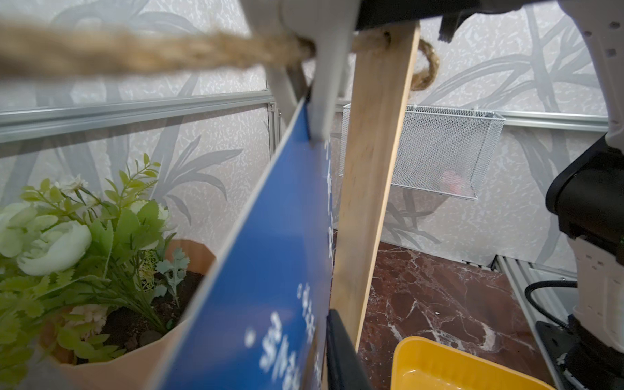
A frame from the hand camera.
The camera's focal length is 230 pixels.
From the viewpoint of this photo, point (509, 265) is 647 mm away.
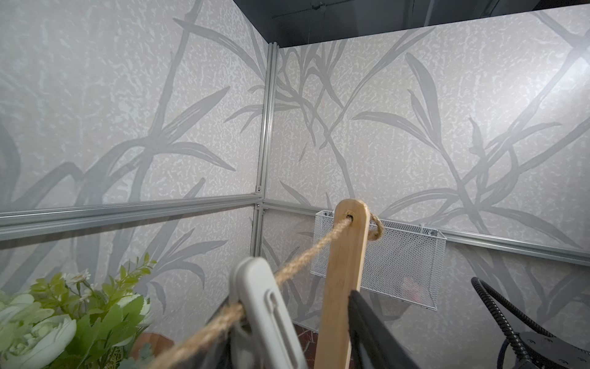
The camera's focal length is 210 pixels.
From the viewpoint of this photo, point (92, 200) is 363 mm away.
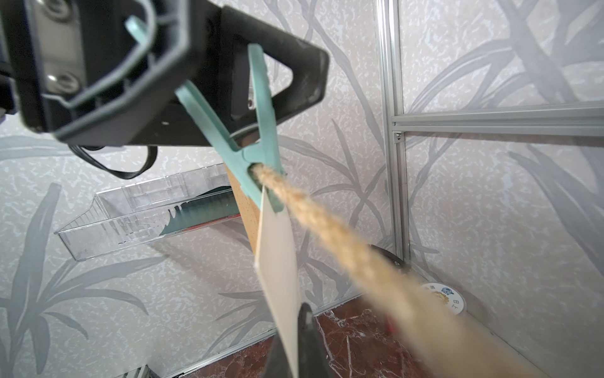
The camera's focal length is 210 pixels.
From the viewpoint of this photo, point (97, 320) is 466 mm away.
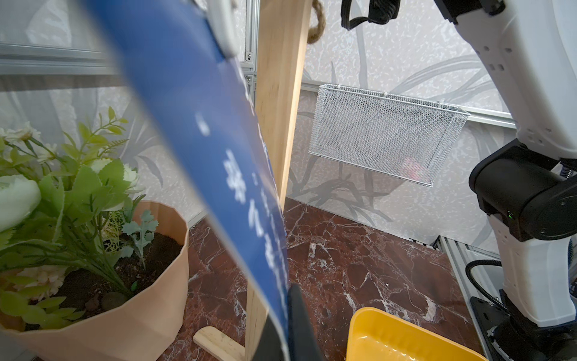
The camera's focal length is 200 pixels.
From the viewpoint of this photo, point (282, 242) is 82 mm away.
